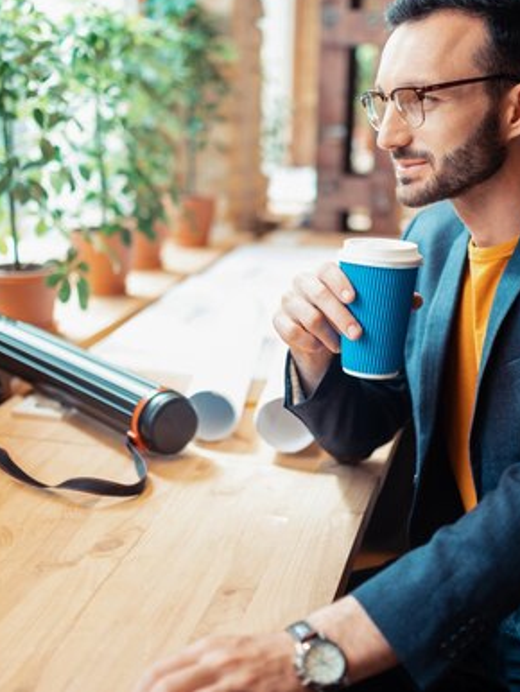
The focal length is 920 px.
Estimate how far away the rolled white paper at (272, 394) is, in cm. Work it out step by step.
Endpoints: (277, 345), (308, 447)
Real size ≈ 19.2 cm
Size in pixels = √((308 - 277)² + (447 - 345)²) = 107 px
Depth = focal length × real size / size in pixels = 920 × 19.2 / 107 = 165.1 cm
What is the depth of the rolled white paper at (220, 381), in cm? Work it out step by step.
Endpoints: (243, 307), (208, 442)
Real size ≈ 26.4 cm
Size in pixels = √((243 - 208)² + (442 - 307)²) = 139 px
Depth = focal length × real size / size in pixels = 920 × 26.4 / 139 = 174.7 cm
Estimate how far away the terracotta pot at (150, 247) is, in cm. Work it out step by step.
Endpoints: (155, 224), (155, 271)
Real size ≈ 16.2 cm
Size in pixels = 271 - 224 = 47 px
Depth = focal length × real size / size in pixels = 920 × 16.2 / 47 = 317.1 cm
